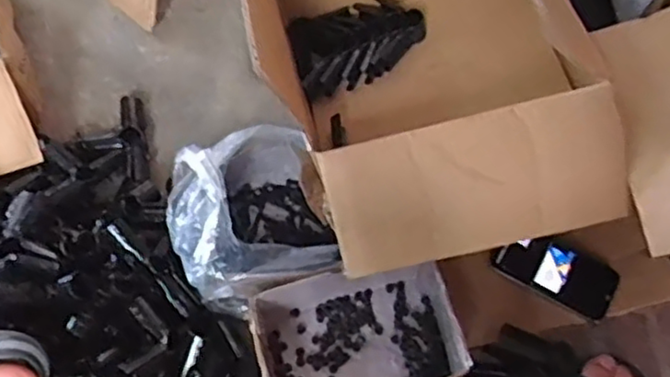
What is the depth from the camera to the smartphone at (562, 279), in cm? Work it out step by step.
Edges: (493, 251), (607, 312)
Actual size across the view ≈ 15.3 cm
Size in the image = √((607 - 493)² + (312 - 251)²) = 129 px
Focal length ≈ 680 px
Distance from the camera = focal length · actual size / size in the image = 680 · 15.3 / 129 = 80.7 cm
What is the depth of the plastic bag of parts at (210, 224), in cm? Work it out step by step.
Edges: (193, 145), (245, 319)
Actual size across the view ≈ 21.3 cm
Size in the image = √((245 - 193)² + (319 - 145)²) = 182 px
Distance from the camera = focal length · actual size / size in the image = 680 · 21.3 / 182 = 79.6 cm
